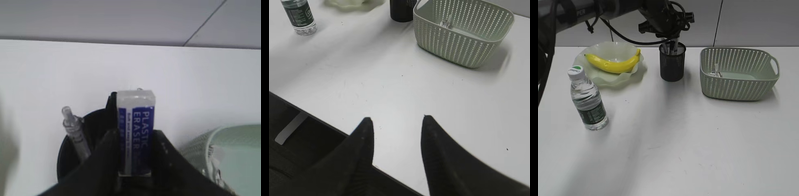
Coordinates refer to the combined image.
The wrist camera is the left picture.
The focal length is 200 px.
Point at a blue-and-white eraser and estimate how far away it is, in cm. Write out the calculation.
Location: (136, 131)
Endpoints: (119, 133), (152, 132)
Span in the image = √((152 − 119)² + (133 − 132)²) = 33 px
Actual span ≈ 1.7 cm
Distance = focal length × actual span ÷ span in the image = 200 × 1.7 ÷ 33 = 10.3 cm
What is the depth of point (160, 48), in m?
0.336
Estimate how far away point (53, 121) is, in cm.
25.1
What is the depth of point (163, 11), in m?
0.278
